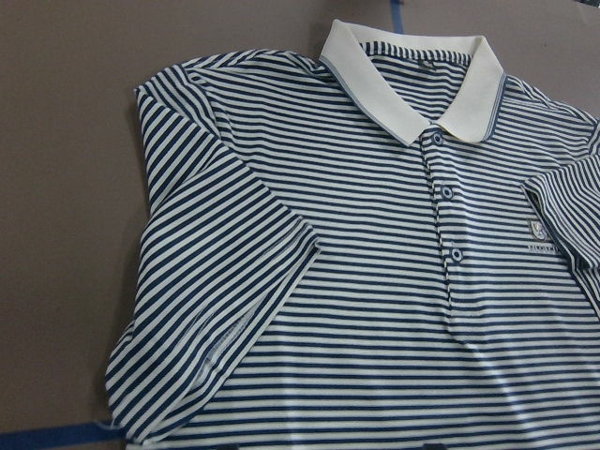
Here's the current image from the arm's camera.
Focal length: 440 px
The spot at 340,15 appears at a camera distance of 0.382 m.
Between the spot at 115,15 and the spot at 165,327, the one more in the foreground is the spot at 165,327.
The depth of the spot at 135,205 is 0.268 m.
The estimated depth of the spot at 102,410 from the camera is 0.228 m.
